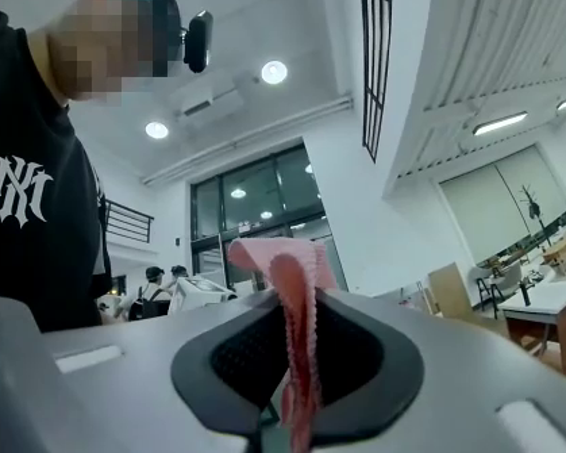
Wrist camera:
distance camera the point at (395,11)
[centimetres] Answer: Measured from the camera, the point at (395,11) is 93 centimetres away.
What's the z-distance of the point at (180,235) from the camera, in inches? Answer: The point at (180,235) appears at a camera distance of 204 inches.
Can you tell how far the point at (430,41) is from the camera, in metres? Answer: The z-distance from the camera to the point at (430,41) is 0.87 metres.
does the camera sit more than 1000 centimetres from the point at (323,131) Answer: Nope.
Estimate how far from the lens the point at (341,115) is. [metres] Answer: The distance between the lens and the point at (341,115) is 4.46 metres.
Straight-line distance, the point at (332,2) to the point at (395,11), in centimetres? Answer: Going straight from the point at (332,2) to the point at (395,11) covers 220 centimetres.
